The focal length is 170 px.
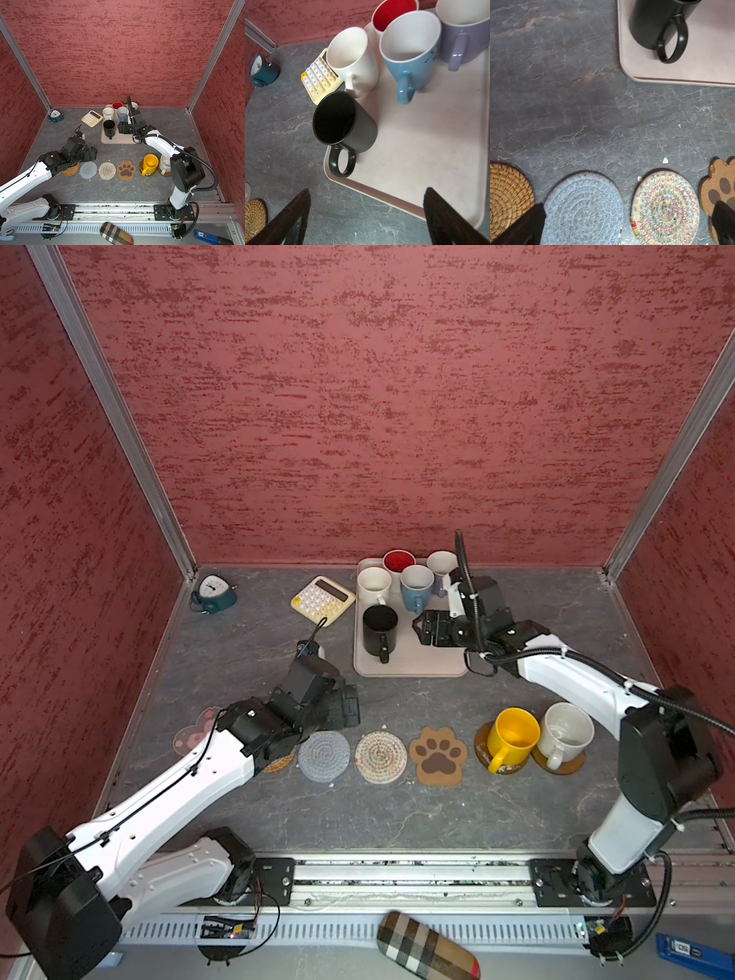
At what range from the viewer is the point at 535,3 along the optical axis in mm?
270

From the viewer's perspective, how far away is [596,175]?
0.236 metres

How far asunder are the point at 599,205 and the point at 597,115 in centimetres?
11.5

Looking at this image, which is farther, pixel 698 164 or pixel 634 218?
pixel 698 164

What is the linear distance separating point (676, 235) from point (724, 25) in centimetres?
37.3

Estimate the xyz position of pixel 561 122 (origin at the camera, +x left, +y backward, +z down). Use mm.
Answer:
(69, -247, -1)

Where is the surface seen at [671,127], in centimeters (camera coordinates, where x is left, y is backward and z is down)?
(-9.6, -27.2, 0.7)

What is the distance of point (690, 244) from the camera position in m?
0.247

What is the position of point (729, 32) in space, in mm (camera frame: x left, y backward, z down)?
(-241, -323, -174)

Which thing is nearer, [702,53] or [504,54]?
[504,54]

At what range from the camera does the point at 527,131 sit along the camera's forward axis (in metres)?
0.239

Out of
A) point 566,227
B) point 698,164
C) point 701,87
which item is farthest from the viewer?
point 701,87

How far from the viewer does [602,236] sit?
226mm

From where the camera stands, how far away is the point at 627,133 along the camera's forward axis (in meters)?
0.259

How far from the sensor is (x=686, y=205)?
0.247m

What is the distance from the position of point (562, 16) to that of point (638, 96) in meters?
0.169

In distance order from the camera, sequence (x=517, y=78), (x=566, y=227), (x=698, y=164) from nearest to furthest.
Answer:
(x=566, y=227) < (x=517, y=78) < (x=698, y=164)

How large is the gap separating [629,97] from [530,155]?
158 millimetres

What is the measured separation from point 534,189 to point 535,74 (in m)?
0.144

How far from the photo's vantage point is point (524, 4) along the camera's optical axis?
267mm

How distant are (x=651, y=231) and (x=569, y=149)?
0.502 ft

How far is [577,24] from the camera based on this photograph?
27.6 cm

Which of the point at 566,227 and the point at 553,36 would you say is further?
the point at 553,36
